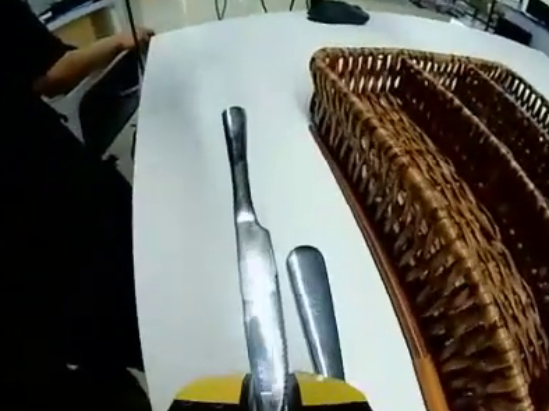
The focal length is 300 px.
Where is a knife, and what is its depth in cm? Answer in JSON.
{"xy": [259, 291], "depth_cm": 14.2}
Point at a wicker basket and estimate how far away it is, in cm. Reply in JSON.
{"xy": [489, 251], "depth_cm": 13.8}
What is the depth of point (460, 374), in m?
0.097
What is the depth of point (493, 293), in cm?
12.5
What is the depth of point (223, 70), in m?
0.267
